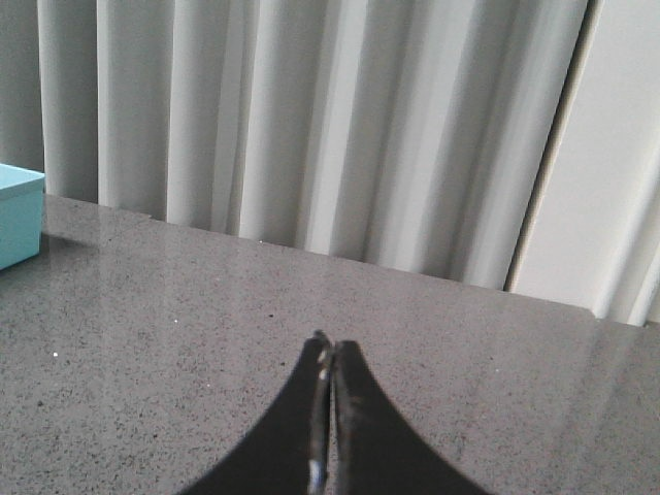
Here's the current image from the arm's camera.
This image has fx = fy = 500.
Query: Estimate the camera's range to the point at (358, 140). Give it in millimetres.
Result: 715
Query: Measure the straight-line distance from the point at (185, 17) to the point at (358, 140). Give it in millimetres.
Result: 289
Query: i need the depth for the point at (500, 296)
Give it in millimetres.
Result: 716
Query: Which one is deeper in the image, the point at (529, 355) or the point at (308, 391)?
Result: point at (529, 355)
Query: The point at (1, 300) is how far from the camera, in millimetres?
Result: 531
